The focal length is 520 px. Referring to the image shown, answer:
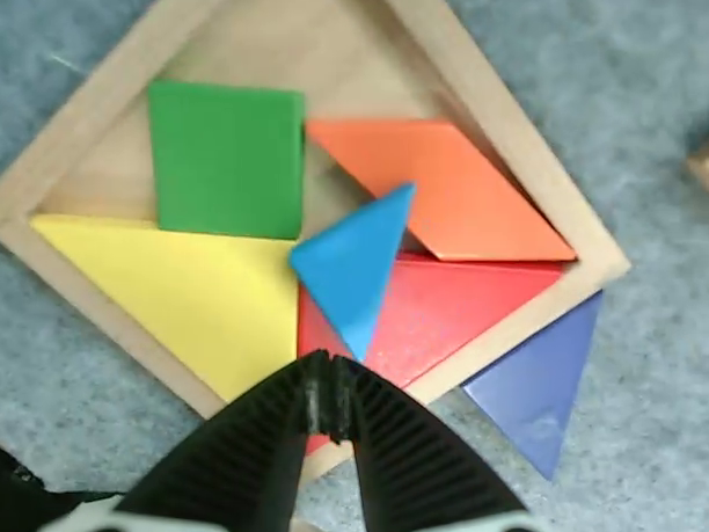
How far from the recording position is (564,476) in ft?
0.562

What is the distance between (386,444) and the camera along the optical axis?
9.5 cm

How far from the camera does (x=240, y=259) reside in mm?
134

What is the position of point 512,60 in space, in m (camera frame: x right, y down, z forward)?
(0.038, -0.049, 0.124)

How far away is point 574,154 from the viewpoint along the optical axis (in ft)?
0.433

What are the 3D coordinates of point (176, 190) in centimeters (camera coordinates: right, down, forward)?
(-4.3, -1.8, 12.8)

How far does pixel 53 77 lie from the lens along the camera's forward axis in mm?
129

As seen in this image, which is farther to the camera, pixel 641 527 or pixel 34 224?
pixel 641 527

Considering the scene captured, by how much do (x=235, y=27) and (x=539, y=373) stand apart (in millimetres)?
119

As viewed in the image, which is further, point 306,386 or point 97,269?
point 97,269

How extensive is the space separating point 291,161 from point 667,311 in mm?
113

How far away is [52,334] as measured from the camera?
15.6 cm

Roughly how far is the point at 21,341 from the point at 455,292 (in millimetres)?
128

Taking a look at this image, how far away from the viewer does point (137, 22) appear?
124 mm

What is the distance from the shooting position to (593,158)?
132 mm

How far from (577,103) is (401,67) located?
0.044 meters

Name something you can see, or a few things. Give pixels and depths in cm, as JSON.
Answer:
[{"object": "green square", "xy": [227, 159], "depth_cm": 12.5}, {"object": "yellow triangle", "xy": [178, 291], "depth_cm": 13.8}, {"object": "tray", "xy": [503, 119], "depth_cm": 12.2}, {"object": "blue triangle", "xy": [352, 263], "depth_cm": 12.4}, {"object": "red triangle", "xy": [445, 310], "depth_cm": 13.7}, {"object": "indigo triangle", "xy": [538, 380], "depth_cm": 14.7}]

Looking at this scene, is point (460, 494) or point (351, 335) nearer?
point (460, 494)
